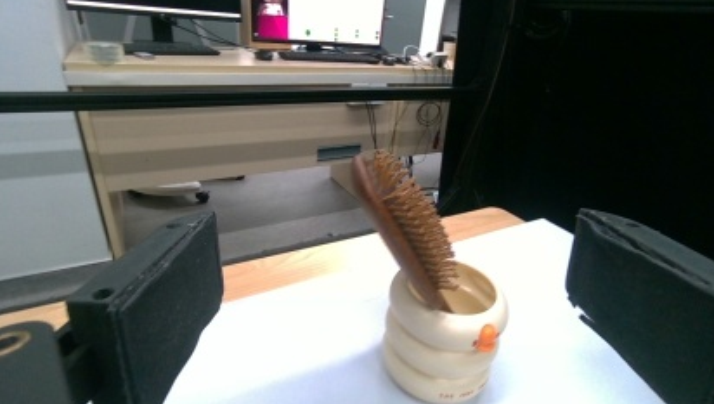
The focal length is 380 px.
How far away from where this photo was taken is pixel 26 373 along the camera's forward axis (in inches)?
1.91

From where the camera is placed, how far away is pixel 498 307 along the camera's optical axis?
303 mm

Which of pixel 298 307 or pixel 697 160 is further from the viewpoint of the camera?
pixel 697 160

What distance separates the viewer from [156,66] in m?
1.165

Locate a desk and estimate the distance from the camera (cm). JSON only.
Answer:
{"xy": [246, 65], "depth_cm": 130.9}

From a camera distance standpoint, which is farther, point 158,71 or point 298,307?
point 158,71

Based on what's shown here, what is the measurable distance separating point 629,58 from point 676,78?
0.500 feet

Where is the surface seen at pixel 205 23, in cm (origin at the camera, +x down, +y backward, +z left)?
(-82.2, -170.9, 69.8)

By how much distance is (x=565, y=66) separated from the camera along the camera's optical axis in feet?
4.530

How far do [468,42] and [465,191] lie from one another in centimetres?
58.8

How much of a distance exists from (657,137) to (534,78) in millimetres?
475

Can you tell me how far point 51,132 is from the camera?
109.9 cm

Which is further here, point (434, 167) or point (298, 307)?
point (434, 167)

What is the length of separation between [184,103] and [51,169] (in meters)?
0.547

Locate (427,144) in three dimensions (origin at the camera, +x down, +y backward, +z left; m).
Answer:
(-0.281, -1.848, -0.345)

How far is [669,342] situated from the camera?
6.9cm

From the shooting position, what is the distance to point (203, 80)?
47.92 inches

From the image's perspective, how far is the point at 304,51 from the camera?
1.689 metres
